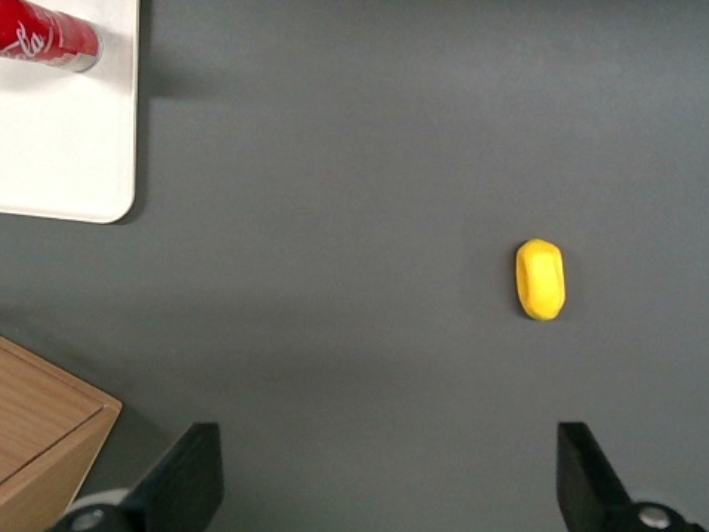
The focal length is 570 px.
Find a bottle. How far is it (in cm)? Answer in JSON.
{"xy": [5, 25], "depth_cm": 45.0}
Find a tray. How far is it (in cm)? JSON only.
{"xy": [34, 137], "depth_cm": 58.3}
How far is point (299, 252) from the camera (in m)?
0.597
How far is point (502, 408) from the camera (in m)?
0.619
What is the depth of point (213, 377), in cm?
61.9
